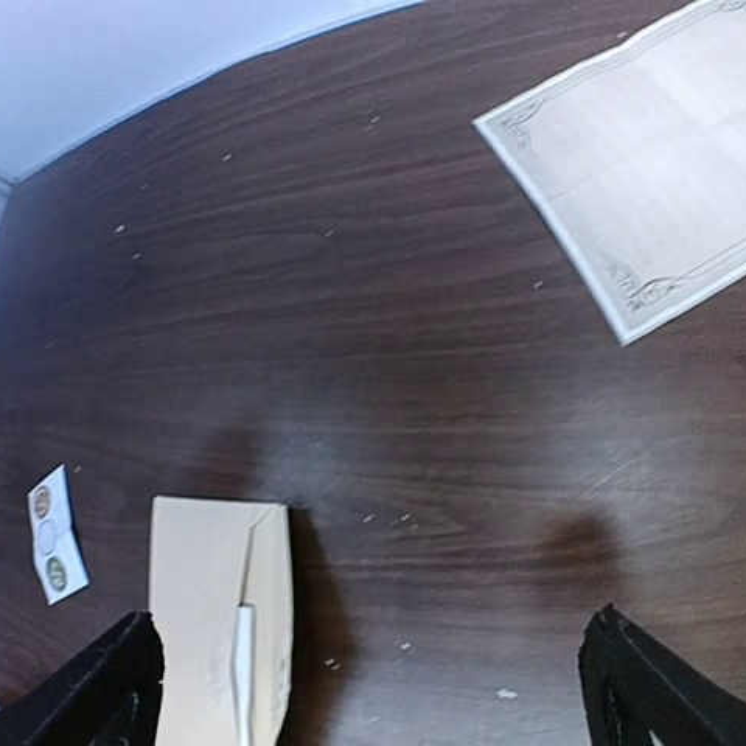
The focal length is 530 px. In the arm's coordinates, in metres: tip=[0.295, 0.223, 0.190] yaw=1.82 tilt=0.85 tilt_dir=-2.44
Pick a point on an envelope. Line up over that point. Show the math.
Envelope: pixel (219, 560)
Spot straight below the gripper: (530, 577)
Offset right in the image ≈ -0.195 m
Offset up in the image ≈ 0.008 m
Image right, in the arm's axes = (cos(yaw), sin(yaw)) = (cos(1.82), sin(1.82)) = (-0.247, 0.969)
Image up, in the arm's axes = (-sin(yaw), cos(yaw)) = (-0.969, -0.247)
Move = offset right × image right + offset up × image up = -0.195 × (-0.247, 0.969) + 0.008 × (-0.969, -0.247) = (0.040, -0.191) m
New position = tip + move = (0.295, 0.223) + (0.040, -0.191) = (0.335, 0.032) m
Distance to move = √(0.040² + (-0.191)²) = 0.195 m
Lined up before the move (within 0.02 m)? 0.195 ≥ 0.02, so no
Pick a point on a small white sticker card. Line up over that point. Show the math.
Small white sticker card: pixel (61, 568)
Spot straight below the gripper: (530, 577)
Offset right in the image ≈ -0.386 m
Offset up in the image ≈ -0.015 m
Image right, in the arm's axes = (cos(yaw), sin(yaw)) = (cos(1.82), sin(1.82)) = (-0.247, 0.969)
Image up, in the arm's axes = (-sin(yaw), cos(yaw)) = (-0.969, -0.247)
Move = offset right × image right + offset up × image up = -0.386 × (-0.247, 0.969) + (-0.015) × (-0.969, -0.247) = (0.110, -0.370) m
New position = tip + move = (0.295, 0.223) + (0.110, -0.370) = (0.405, -0.147) m
Distance to move = √(0.110² + (-0.370)²) = 0.386 m
Lined up before the move (within 0.02 m)? 0.386 ≥ 0.02, so no
